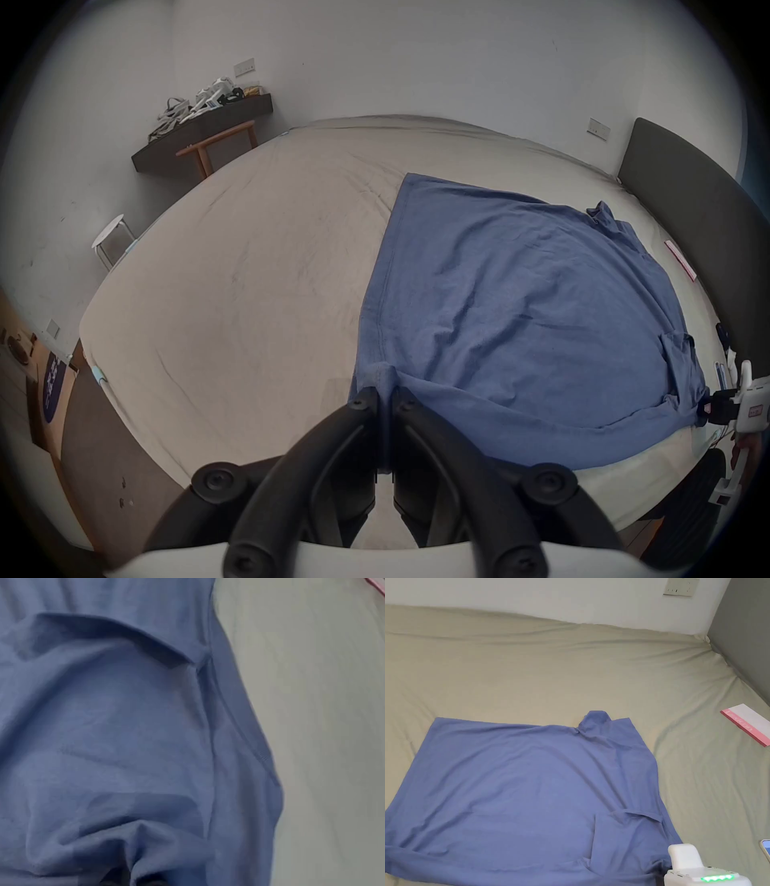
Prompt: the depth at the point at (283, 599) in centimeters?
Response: 27.6cm.

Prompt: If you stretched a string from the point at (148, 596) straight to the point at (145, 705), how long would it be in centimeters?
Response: 10.2cm.

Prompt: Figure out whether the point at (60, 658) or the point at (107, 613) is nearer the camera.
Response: The point at (60, 658).

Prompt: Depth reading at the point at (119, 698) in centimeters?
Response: 15.7cm.

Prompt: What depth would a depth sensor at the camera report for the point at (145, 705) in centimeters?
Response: 16.1cm.

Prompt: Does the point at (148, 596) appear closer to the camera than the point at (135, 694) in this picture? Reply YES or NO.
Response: NO.

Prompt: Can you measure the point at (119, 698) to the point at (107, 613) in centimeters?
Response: 7.8cm.

